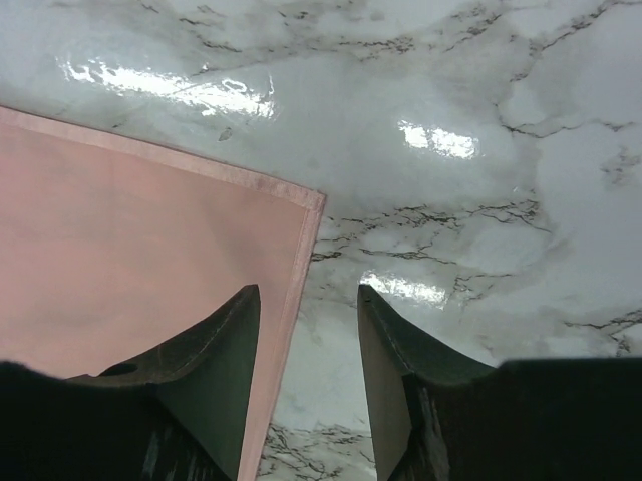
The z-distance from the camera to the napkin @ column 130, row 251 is 0.21 m.
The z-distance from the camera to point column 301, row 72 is 0.18 m.
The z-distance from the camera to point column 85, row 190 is 0.21 m.
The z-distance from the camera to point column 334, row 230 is 0.20 m.
